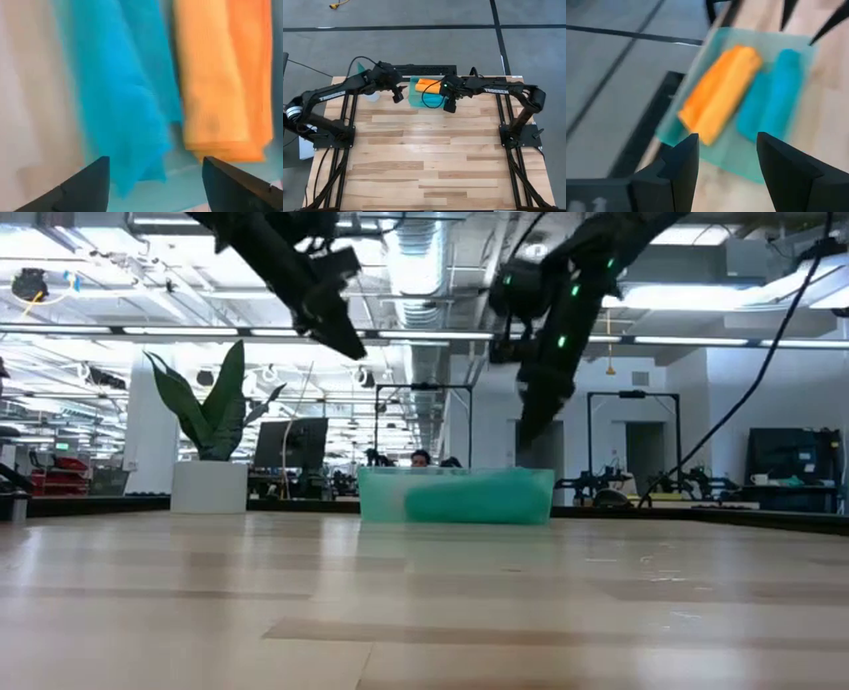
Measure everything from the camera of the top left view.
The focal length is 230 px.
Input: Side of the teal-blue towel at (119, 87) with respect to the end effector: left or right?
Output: left
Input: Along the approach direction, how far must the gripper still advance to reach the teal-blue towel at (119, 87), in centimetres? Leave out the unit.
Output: 5.5
